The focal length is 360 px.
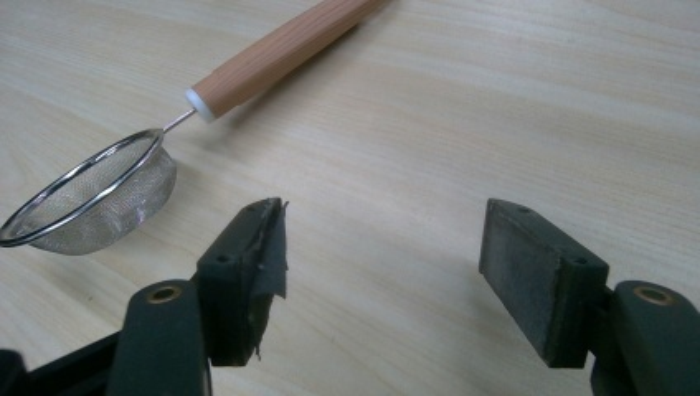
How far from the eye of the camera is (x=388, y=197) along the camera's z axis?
0.473ft

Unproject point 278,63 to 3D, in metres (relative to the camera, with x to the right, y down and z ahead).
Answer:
(-0.033, -0.063, 0.168)

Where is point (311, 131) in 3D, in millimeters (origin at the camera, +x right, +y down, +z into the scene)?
(-18, -31, 167)

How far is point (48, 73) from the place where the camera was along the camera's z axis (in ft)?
0.782

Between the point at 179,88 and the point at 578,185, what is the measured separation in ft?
0.659

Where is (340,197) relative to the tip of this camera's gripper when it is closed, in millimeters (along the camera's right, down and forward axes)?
(-12, -7, 37)

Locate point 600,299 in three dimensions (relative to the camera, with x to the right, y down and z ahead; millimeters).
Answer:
(47, 19, 67)

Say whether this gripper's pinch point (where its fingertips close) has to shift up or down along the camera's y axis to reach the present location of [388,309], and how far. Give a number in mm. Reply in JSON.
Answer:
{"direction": "down", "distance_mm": 33}

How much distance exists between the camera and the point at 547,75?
0.150 metres

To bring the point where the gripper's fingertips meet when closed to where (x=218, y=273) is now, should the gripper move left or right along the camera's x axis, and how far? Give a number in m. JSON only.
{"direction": "left", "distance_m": 0.033}

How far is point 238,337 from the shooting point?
0.068m

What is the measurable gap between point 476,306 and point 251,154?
0.116 metres

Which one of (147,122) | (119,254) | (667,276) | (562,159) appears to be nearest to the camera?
(667,276)

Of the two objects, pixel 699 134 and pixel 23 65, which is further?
pixel 23 65

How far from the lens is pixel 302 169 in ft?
0.523

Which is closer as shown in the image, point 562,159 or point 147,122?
point 562,159

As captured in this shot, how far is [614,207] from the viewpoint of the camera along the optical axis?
0.403ft

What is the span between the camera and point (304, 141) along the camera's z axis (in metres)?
0.165

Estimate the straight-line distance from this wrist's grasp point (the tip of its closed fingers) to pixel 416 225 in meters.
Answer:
0.030

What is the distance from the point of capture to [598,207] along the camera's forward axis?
124mm

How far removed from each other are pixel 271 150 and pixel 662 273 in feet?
0.501

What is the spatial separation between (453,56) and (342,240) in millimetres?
99

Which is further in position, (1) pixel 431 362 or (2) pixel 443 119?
(2) pixel 443 119

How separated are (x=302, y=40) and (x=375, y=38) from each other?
3.7 cm

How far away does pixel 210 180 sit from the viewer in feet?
0.555

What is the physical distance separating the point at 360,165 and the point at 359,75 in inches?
1.96

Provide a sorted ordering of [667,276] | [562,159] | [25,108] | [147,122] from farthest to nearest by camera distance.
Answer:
[25,108], [147,122], [562,159], [667,276]
